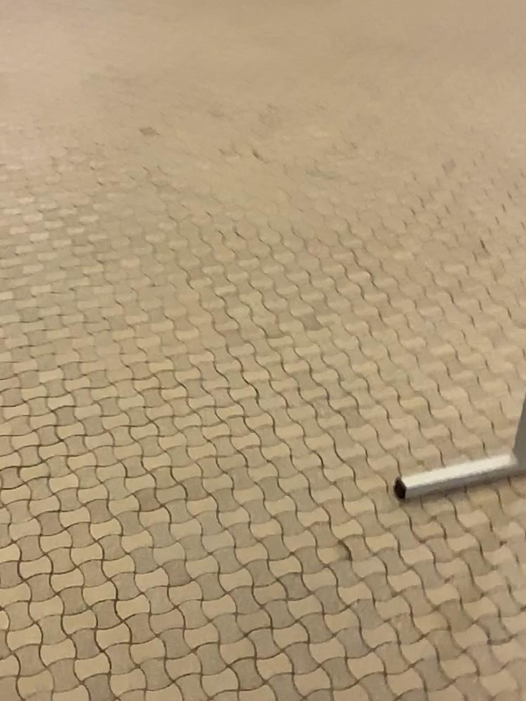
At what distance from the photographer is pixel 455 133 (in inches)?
109

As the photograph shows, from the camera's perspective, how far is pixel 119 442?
1874 millimetres

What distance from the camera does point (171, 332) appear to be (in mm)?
2117

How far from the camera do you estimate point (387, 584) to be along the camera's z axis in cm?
165

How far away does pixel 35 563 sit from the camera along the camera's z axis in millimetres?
1664

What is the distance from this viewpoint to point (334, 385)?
2.00m

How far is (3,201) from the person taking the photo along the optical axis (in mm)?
2478

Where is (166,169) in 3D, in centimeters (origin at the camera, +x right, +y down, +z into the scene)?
(-23, -42, 260)

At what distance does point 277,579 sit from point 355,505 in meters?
0.20

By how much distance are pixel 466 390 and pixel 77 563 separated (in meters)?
0.76

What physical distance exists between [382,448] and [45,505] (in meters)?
0.56

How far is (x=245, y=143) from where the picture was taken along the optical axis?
8.89 ft

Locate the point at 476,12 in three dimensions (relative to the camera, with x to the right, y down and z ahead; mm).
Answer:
(650, -1031, 3404)

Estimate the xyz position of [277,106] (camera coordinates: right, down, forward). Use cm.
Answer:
(4, -63, 286)

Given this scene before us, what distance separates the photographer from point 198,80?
9.77ft
